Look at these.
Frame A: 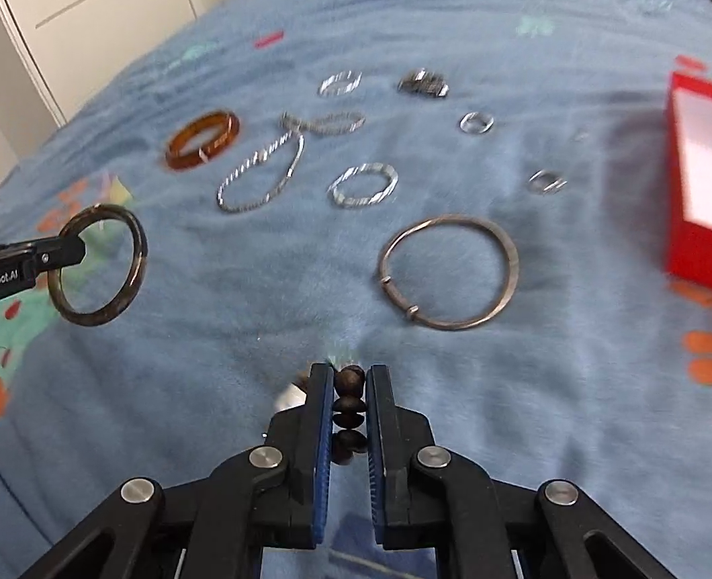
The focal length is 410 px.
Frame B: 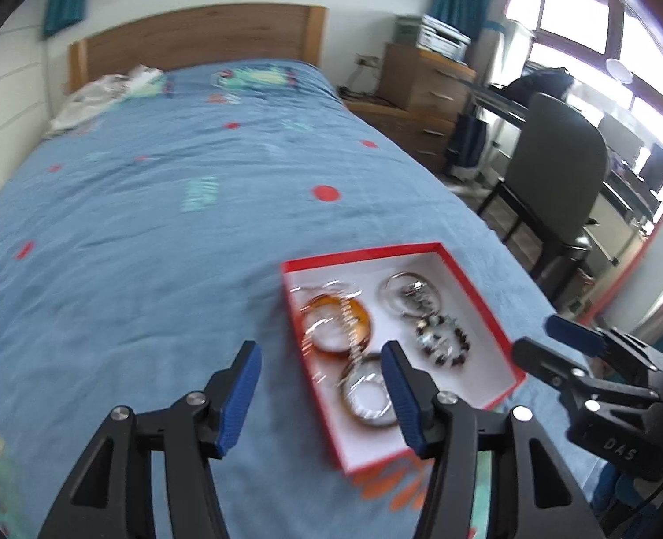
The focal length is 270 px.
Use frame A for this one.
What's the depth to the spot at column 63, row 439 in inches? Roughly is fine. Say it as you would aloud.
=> Seven inches.
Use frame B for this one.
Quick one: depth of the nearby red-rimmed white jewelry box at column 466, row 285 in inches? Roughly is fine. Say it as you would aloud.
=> Eleven inches.
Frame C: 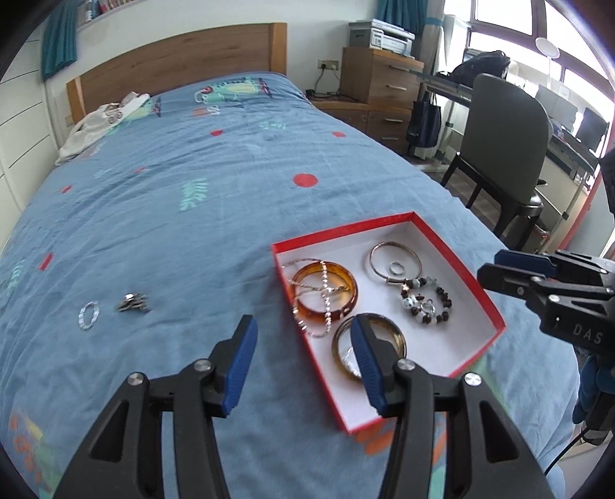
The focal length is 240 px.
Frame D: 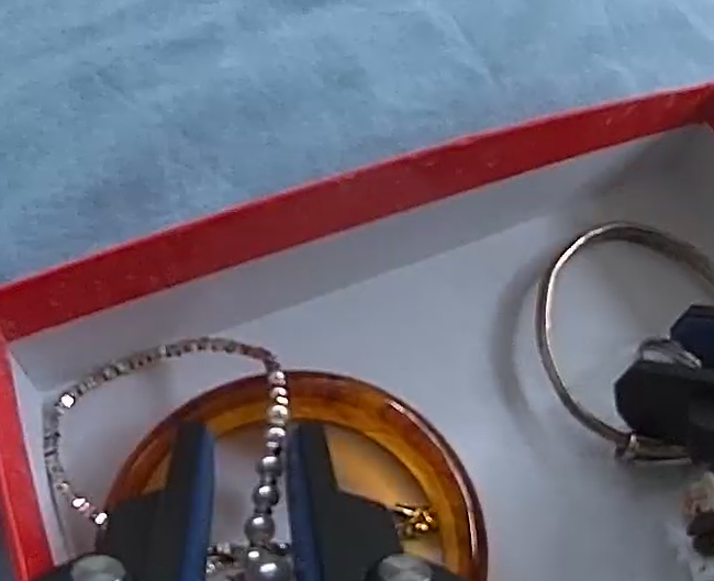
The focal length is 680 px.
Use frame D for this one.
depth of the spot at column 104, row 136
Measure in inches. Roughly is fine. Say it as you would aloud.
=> Seven inches.
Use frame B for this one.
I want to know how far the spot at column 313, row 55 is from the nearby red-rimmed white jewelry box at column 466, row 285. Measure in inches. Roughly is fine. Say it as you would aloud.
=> Sixty-four inches.
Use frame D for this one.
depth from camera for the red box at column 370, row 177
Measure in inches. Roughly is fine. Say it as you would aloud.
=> Five inches.
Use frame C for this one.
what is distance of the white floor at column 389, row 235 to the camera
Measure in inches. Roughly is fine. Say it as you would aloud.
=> Twelve inches.
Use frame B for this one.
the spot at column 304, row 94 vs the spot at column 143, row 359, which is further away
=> The spot at column 304, row 94.
